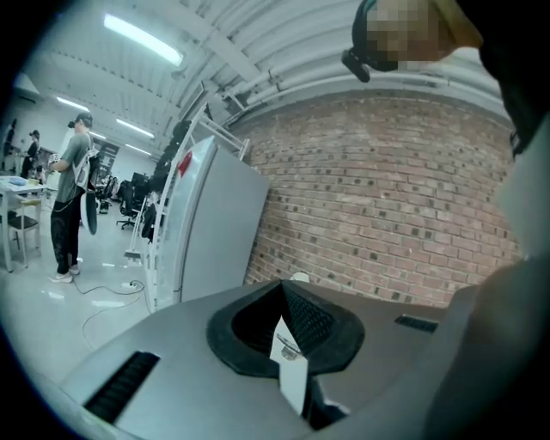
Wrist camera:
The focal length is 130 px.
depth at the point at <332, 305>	6.5 cm
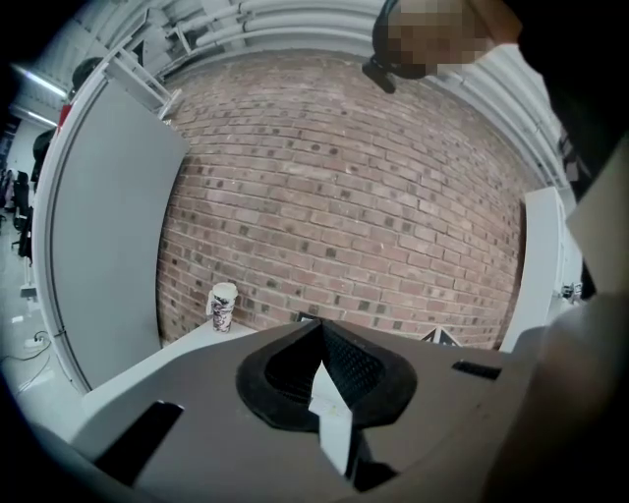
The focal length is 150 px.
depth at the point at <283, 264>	54.7 cm
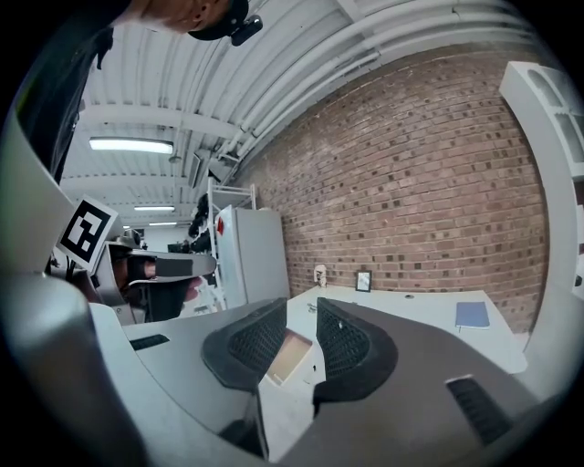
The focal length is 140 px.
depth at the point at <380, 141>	76.5 cm
